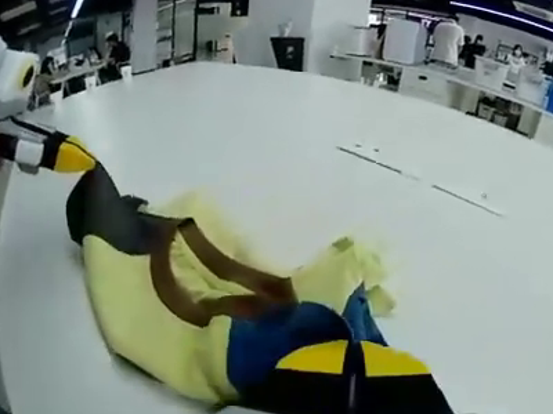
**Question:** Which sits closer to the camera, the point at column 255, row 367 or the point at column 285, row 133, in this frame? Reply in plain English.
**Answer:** The point at column 255, row 367 is closest.

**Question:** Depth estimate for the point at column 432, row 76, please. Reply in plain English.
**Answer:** Around 1870 mm.

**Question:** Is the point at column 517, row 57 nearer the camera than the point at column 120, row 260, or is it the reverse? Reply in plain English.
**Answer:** The point at column 120, row 260 is closest.

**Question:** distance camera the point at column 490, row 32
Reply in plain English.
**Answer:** 3988 mm.

